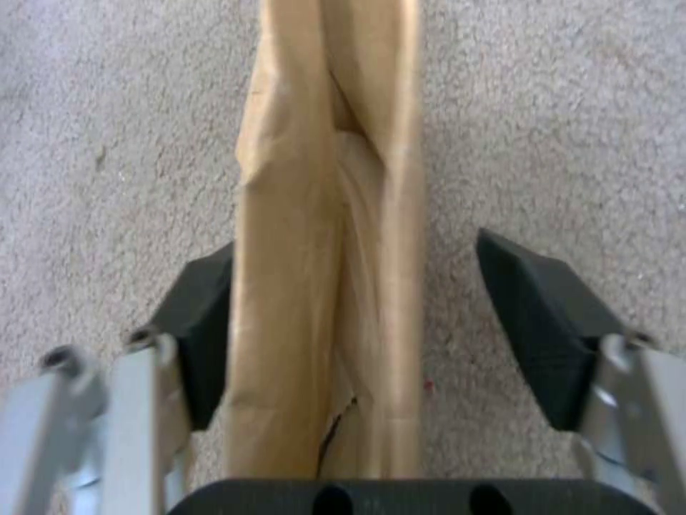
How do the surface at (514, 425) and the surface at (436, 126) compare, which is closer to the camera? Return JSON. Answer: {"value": "surface at (514, 425)"}
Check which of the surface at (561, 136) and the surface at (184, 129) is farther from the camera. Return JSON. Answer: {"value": "surface at (184, 129)"}
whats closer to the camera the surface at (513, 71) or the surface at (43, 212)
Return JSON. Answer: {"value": "surface at (513, 71)"}
